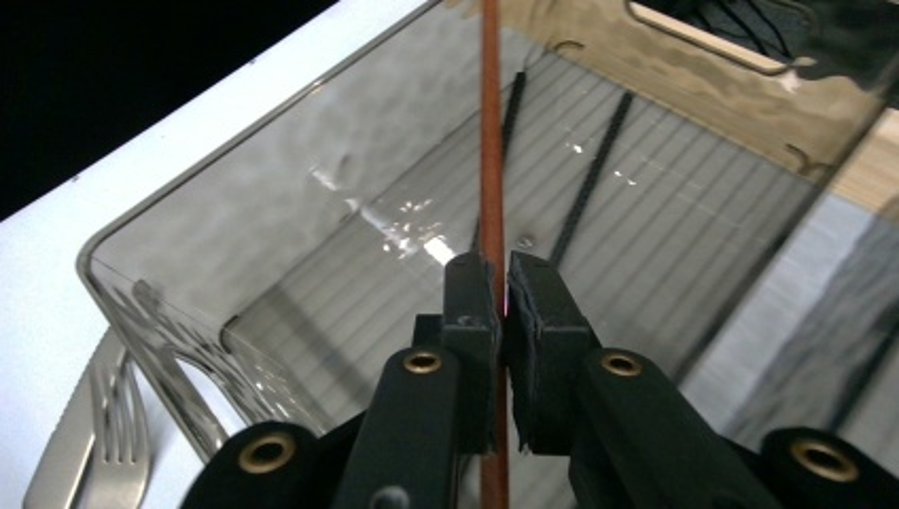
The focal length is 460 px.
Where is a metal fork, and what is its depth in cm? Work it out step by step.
Pixel: (119, 461)
Edge pixels: (95, 433), (148, 436)
Size in the image = sqrt((148 - 95)**2 + (436 - 433)**2) = 53 px
Real size ~ 2.1 cm
Distance = focal length * real size / size in the image = 460 * 2.1 / 53 = 18.2 cm
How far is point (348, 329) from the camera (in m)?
0.20
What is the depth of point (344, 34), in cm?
30.3
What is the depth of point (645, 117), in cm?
24.1
